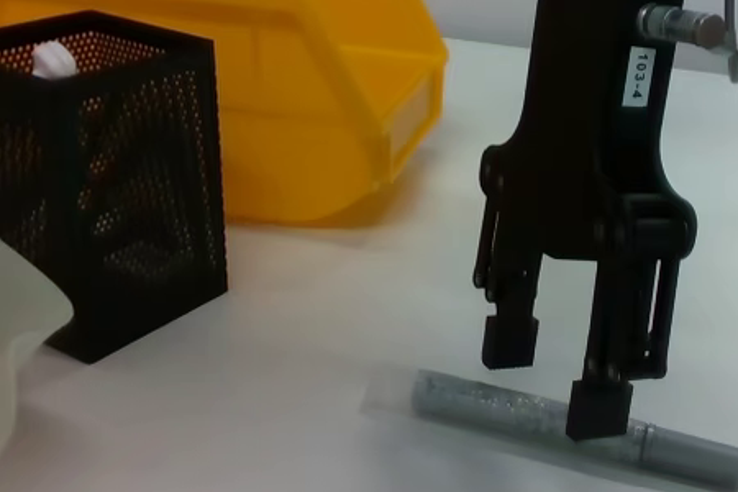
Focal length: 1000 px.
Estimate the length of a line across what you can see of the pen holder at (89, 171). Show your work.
Real size ≈ 14.1 cm
Edge pixels: (81, 14), (99, 358)
Size in the image = √((99 − 81)² + (358 − 14)²) = 344 px
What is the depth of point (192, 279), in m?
0.407
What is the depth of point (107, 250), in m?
0.366
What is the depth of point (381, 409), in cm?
35.7
